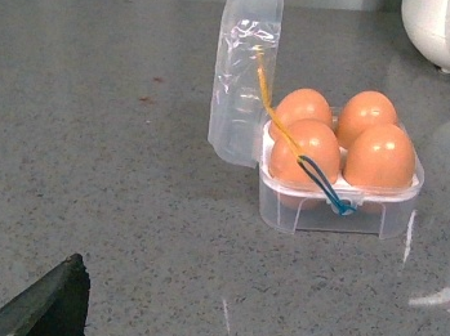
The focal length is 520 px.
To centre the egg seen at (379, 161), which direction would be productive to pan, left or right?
Right
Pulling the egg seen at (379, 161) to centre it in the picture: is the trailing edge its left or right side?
Right
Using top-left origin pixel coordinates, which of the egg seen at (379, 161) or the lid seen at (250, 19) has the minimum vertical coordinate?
The lid
